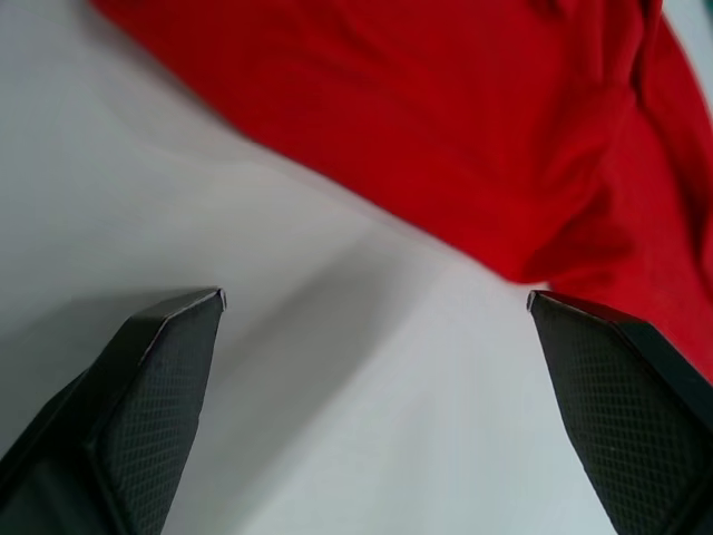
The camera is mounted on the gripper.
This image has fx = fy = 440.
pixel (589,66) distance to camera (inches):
8
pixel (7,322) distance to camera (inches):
3
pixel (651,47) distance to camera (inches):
10
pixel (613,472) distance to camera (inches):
3
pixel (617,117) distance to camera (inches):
8
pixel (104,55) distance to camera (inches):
4
